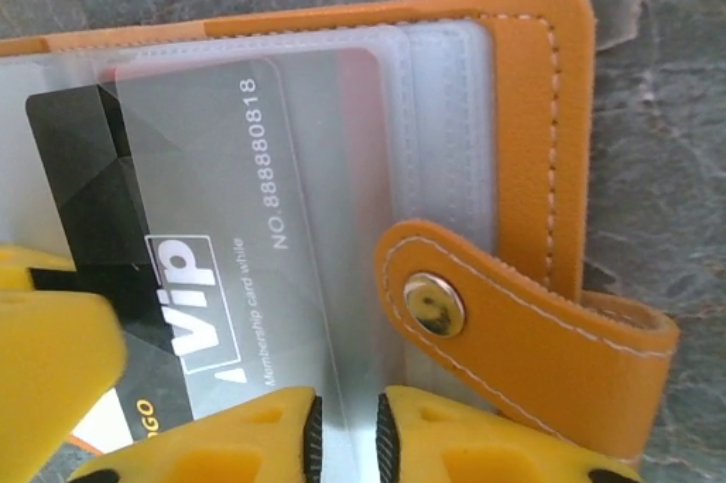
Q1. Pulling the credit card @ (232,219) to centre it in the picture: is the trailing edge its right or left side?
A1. left

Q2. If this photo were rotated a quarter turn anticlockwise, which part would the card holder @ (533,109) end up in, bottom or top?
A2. top

